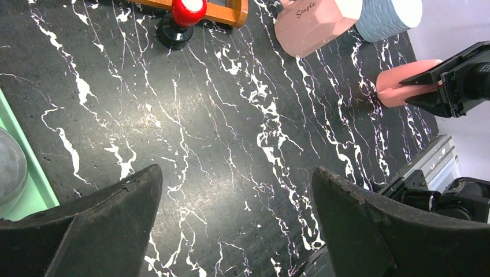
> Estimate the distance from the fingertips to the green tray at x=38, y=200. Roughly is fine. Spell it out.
Two hundred nine millimetres.
